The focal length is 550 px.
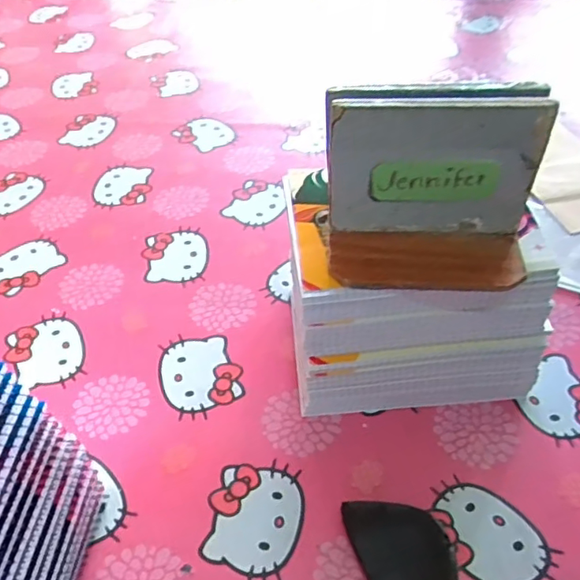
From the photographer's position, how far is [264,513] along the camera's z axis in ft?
1.395

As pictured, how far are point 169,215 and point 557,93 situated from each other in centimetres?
80.0

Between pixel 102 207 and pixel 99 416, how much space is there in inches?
11.41

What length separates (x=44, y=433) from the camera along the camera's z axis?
34.9 cm

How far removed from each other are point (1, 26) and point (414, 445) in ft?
3.542

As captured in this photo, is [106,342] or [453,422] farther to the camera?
[106,342]

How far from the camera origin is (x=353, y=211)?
0.426 meters

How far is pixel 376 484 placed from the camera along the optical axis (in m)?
0.439

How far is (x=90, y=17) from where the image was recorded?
1.056 metres

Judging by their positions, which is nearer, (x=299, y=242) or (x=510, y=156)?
(x=510, y=156)

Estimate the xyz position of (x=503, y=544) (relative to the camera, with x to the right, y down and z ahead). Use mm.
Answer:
(157, 187, 401)

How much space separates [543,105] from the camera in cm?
35.2

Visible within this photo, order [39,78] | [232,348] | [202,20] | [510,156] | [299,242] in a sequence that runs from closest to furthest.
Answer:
[510,156], [299,242], [232,348], [39,78], [202,20]

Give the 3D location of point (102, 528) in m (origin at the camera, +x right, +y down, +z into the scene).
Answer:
(-0.144, 0.183, 0.422)

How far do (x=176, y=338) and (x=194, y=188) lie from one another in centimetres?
23.1

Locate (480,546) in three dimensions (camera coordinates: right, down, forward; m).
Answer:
(0.140, 0.188, 0.401)

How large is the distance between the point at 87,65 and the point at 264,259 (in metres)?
0.560

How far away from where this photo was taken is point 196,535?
0.416 meters

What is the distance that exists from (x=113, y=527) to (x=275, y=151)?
490 millimetres

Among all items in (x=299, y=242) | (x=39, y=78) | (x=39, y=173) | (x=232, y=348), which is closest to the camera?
(x=299, y=242)

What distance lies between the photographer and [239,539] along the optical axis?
413mm

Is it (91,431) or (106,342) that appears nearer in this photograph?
(91,431)

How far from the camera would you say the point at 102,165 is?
0.730m
